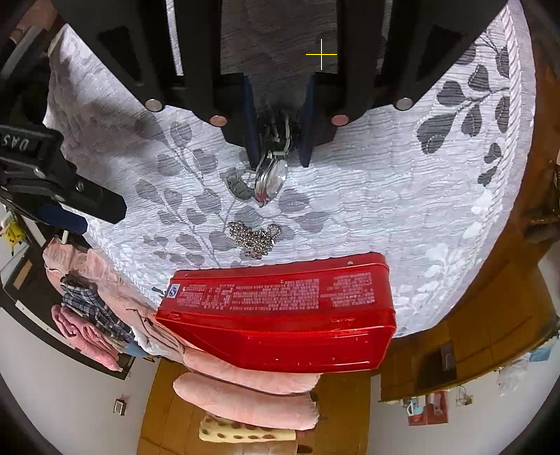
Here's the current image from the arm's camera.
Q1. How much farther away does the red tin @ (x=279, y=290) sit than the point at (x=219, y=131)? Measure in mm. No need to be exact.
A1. Approx. 55 mm.

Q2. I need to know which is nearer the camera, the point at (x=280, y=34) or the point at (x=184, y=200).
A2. The point at (x=280, y=34).

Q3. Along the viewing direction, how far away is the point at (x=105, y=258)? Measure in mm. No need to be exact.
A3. Approx. 270 mm.

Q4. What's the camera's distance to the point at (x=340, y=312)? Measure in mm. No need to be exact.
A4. Approx. 143 mm.

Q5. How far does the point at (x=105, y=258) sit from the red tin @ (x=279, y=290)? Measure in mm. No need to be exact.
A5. Approx. 310 mm.

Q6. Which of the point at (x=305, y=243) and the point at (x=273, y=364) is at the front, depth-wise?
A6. The point at (x=305, y=243).

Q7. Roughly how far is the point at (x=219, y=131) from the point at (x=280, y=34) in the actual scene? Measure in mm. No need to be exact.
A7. Approx. 68 mm.

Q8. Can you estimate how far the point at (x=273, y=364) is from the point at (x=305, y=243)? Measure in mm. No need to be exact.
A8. Approx. 276 mm.

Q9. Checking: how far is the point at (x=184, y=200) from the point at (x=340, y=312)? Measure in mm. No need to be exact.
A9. Approx. 149 mm.

